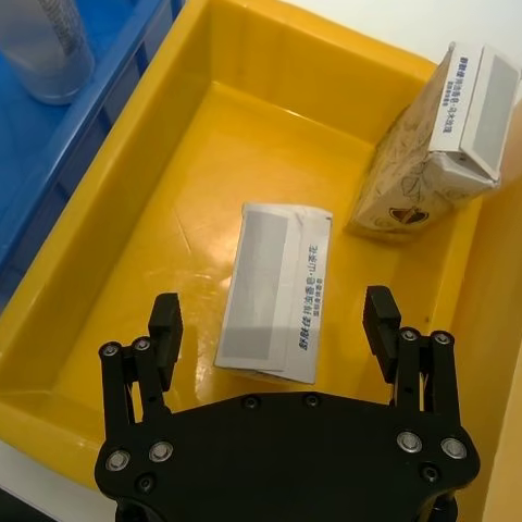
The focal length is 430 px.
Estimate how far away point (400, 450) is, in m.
0.11
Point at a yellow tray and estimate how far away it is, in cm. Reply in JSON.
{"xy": [92, 273], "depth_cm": 21.7}
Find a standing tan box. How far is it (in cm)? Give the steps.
Pixel: (409, 174)
Edge pixels: (390, 238), (508, 60)
Size in the image = √((508 − 390)² + (238 − 60)²) = 214 px
Actual size ≈ 10.2 cm
Depth = focal length × actual size / size in the image = 430 × 10.2 / 214 = 20.5 cm
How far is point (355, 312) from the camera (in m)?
0.25
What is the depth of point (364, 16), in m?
0.31
